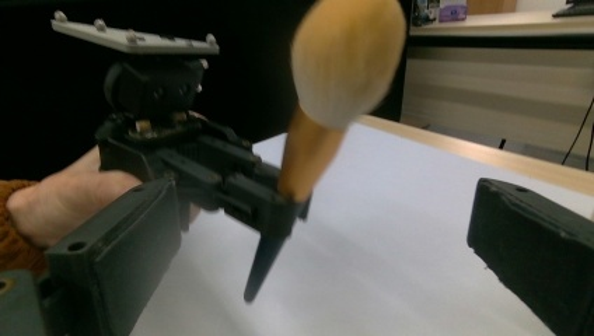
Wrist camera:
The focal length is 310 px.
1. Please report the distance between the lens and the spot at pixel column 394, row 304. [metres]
0.252 metres.
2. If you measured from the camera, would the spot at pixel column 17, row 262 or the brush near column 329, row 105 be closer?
The brush near column 329, row 105.
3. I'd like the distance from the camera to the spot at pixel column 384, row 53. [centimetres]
10.8 centimetres.
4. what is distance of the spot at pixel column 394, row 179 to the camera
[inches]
16.6 inches.
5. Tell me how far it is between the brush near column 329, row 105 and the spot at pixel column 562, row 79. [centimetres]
148.0 centimetres.
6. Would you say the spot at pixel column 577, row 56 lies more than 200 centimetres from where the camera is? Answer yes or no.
No.
